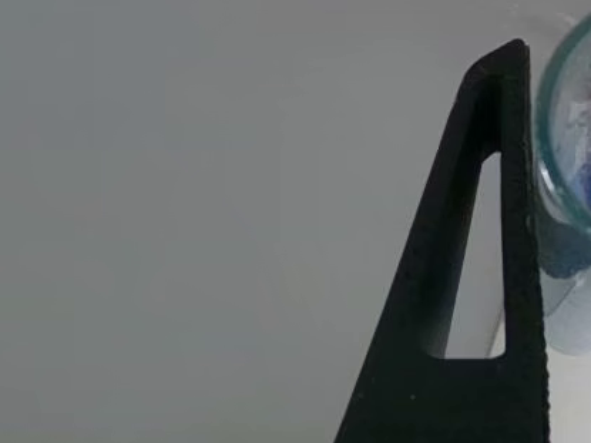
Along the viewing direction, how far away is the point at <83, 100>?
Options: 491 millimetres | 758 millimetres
491 millimetres
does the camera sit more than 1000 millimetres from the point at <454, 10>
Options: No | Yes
No
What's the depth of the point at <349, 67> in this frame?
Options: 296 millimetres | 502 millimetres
502 millimetres
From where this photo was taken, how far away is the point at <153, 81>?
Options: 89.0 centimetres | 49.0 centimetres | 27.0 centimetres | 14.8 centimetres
49.0 centimetres
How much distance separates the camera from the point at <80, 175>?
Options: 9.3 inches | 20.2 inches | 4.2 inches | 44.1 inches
20.2 inches
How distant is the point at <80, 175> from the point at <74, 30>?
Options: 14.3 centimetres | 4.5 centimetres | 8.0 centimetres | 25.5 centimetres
8.0 centimetres
